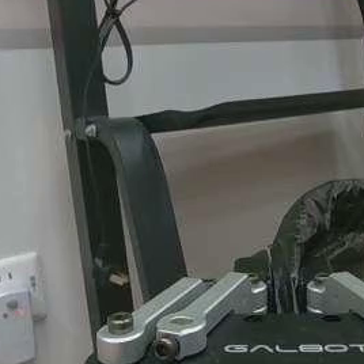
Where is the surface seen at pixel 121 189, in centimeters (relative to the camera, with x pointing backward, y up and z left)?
(-50.0, -0.6, 5.4)

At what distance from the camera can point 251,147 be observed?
860 mm

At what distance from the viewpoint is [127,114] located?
2.513 ft

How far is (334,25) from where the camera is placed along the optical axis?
0.94 m

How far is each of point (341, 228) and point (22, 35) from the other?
0.56m

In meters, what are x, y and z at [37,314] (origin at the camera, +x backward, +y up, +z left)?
(-0.715, -0.166, 0.179)

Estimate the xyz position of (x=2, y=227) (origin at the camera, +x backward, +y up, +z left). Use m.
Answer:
(-0.698, -0.055, 0.219)

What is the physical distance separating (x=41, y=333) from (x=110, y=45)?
0.39m

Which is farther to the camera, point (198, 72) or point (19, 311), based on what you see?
point (198, 72)

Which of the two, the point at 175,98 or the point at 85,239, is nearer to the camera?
the point at 85,239

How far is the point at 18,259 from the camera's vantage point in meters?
0.70

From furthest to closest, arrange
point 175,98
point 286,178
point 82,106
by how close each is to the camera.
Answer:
point 286,178 > point 175,98 > point 82,106

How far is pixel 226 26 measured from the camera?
83.2 cm

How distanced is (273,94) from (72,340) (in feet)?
1.58

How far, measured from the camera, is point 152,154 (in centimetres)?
50.8

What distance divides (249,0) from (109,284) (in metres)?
0.51

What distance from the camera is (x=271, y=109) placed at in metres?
0.50

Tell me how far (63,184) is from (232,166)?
26.3cm

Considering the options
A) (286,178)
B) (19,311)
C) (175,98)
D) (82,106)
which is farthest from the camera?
(286,178)

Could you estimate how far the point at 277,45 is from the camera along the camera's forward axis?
34.57 inches

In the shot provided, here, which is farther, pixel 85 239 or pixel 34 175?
pixel 34 175

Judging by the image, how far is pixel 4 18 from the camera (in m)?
0.69

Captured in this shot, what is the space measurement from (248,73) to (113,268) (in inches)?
16.92
